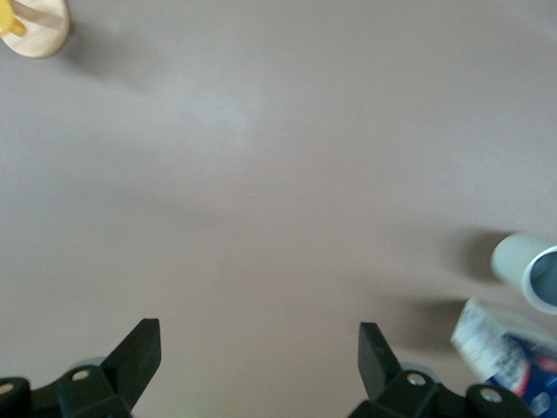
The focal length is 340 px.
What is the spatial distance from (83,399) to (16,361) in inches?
31.01

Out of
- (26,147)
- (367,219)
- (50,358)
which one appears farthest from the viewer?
(50,358)

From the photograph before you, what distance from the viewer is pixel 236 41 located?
518mm

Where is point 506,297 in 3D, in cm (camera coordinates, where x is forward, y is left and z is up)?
(50.5, -34.0, -12.8)

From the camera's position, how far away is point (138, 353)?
129 mm

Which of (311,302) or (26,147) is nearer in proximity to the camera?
(311,302)

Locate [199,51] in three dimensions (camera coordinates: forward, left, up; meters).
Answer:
(0.530, 0.129, 0.254)

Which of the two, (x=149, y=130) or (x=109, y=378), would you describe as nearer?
(x=109, y=378)

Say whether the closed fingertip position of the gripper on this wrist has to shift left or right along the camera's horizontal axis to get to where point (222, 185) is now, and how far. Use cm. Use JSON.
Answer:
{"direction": "left", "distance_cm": 8.6}

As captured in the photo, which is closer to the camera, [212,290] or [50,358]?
[212,290]

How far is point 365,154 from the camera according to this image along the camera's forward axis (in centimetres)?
51.0

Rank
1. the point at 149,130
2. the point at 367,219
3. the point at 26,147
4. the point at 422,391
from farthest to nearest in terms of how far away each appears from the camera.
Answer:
the point at 26,147
the point at 149,130
the point at 367,219
the point at 422,391

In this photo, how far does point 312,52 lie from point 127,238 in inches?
17.18

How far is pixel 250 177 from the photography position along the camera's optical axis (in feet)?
1.78

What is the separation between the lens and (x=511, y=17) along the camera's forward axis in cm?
45.6

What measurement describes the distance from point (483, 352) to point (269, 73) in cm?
49.3

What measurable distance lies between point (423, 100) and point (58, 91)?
0.60 metres

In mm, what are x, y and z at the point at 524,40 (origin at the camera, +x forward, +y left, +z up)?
(457, -332, 235)

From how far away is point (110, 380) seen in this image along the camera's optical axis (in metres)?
0.11

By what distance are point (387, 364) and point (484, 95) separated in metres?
0.49

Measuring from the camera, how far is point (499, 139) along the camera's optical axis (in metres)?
0.48

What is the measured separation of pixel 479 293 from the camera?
51.0 centimetres

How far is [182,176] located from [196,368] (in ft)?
1.13

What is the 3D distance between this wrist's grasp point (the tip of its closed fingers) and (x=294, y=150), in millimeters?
397

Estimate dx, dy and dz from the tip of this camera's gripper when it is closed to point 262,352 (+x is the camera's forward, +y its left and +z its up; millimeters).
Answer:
(415, 22, -178)

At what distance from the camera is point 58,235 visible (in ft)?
2.02

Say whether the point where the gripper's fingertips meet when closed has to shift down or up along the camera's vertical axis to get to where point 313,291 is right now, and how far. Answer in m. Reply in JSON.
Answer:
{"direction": "down", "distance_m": 0.066}
